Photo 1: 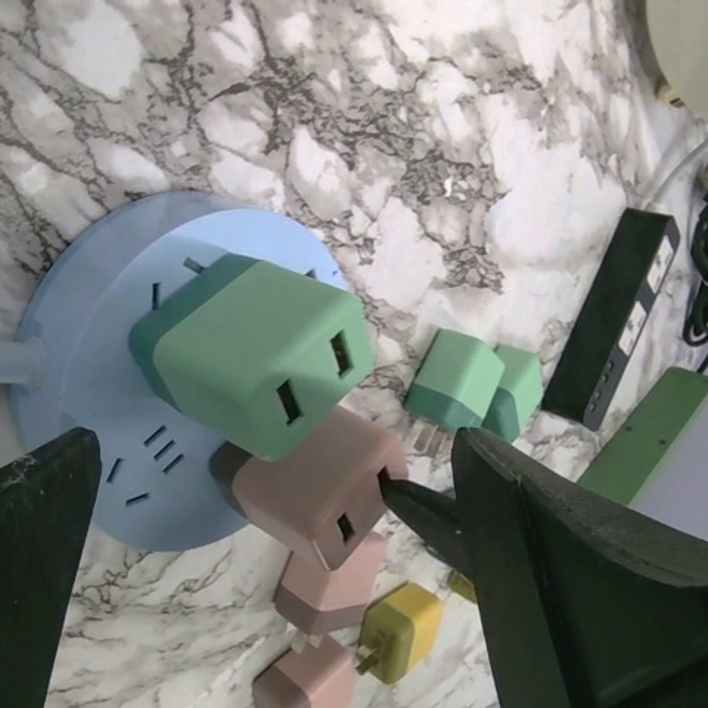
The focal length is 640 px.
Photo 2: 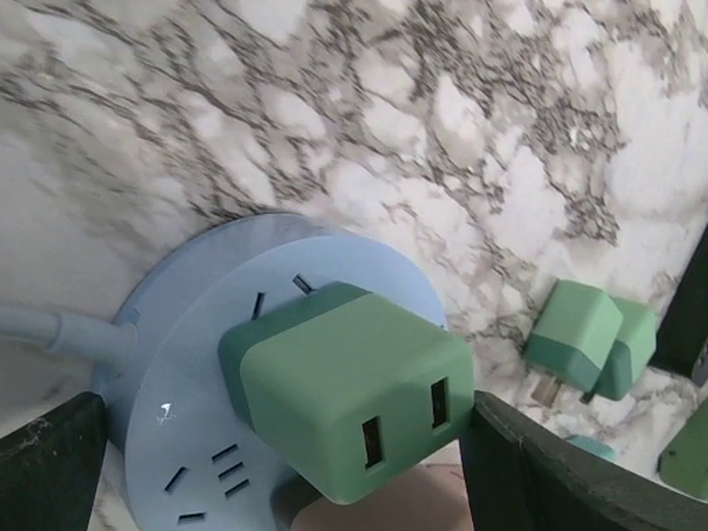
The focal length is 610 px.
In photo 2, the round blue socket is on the left.
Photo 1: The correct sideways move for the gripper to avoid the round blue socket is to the right.
